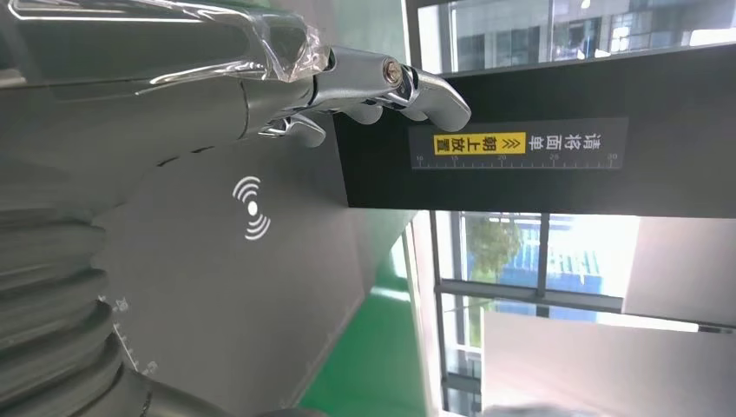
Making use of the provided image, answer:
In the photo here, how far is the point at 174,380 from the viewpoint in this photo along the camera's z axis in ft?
0.877
